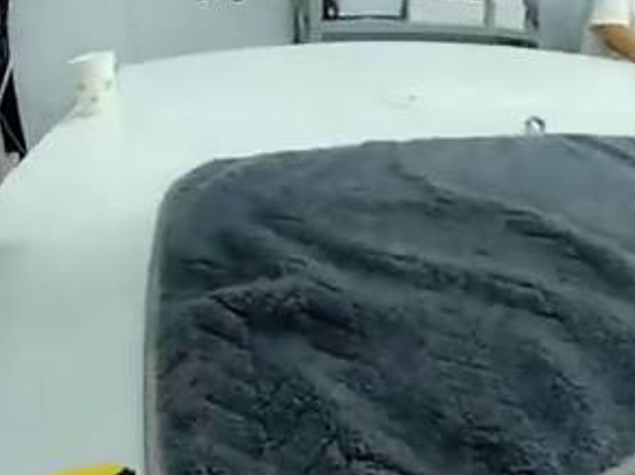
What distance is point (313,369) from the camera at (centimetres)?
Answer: 17.6
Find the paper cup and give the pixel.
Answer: (92,81)
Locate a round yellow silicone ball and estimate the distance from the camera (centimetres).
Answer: no round yellow silicone ball visible
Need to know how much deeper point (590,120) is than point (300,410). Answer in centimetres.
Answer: 34.7
